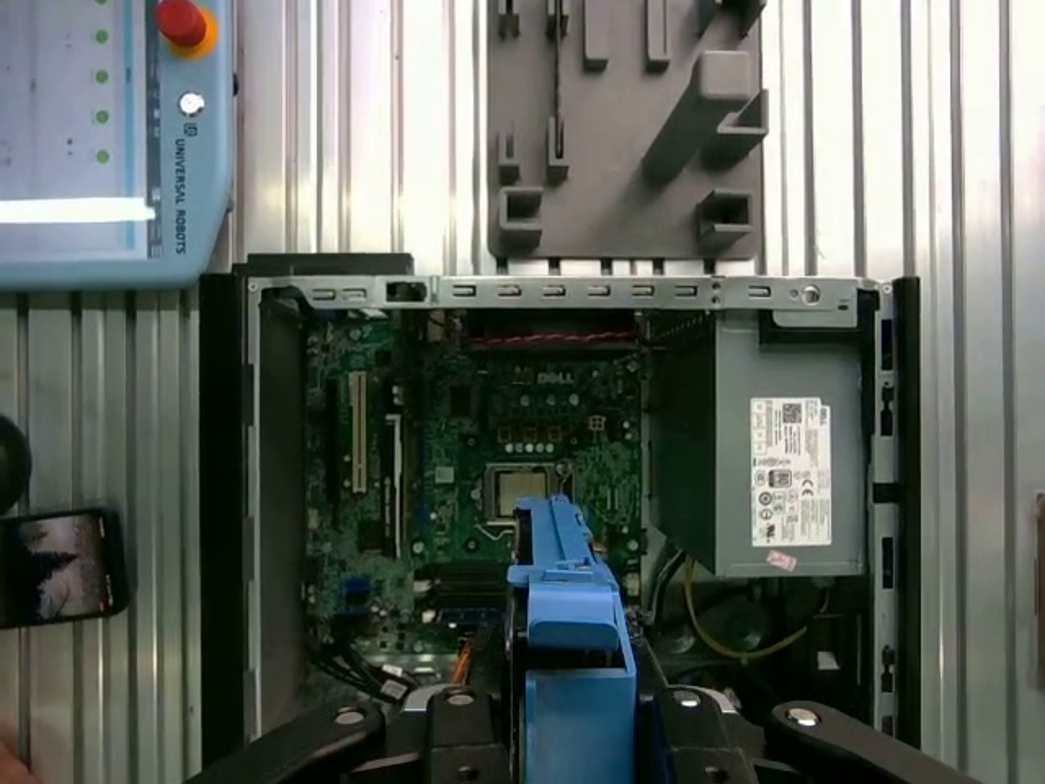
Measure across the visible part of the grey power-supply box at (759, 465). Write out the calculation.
True span ≈ 13.7 cm
Endpoints: (759, 314), (759, 577)
Span in pixels = 577 − 314 = 263 px
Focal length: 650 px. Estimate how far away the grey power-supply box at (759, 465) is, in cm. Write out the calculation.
Distance = focal length × true span / span in pixels = 650 × 13.7 / 263 = 33.9 cm
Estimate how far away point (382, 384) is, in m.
0.464
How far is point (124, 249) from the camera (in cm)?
44.4
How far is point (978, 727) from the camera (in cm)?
50.1
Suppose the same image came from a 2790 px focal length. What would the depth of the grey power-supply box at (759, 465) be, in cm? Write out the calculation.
Distance = focal length × true span / span in pixels = 2790 × 13.7 / 263 = 145.3 cm
